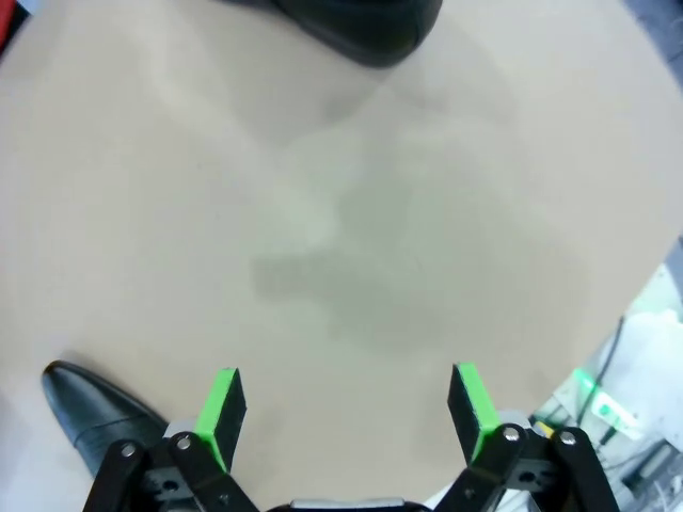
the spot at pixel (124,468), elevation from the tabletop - 19.7 centimeters
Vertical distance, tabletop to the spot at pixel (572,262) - 0.0 centimeters
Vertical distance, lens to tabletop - 26.5 centimeters
